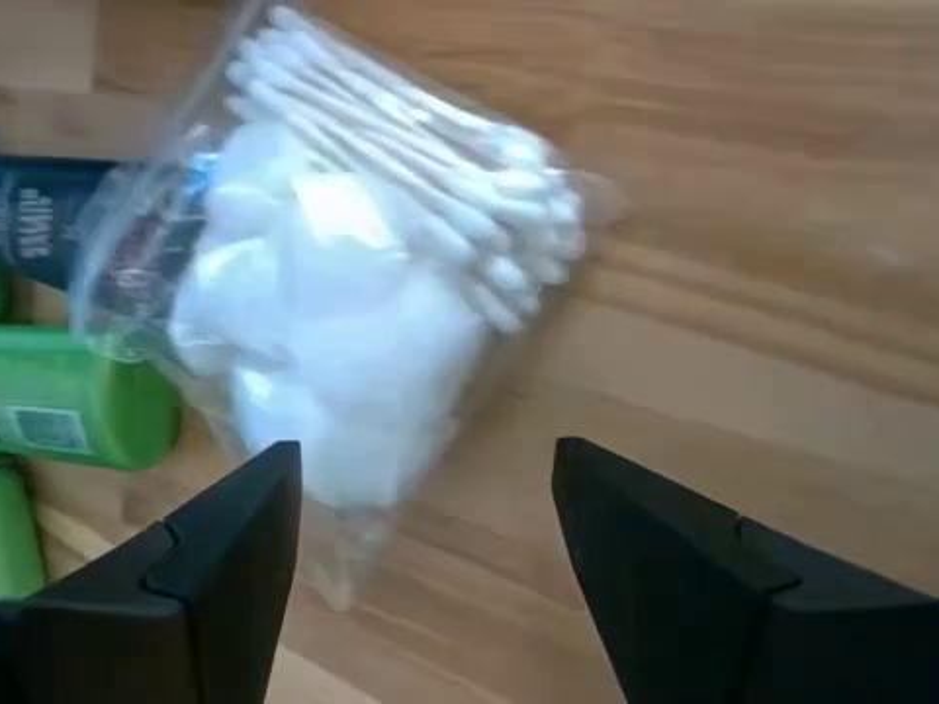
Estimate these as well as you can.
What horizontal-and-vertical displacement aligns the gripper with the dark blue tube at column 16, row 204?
left by 10.8 cm / up by 3.4 cm

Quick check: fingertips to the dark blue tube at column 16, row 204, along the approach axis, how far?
7.6 cm

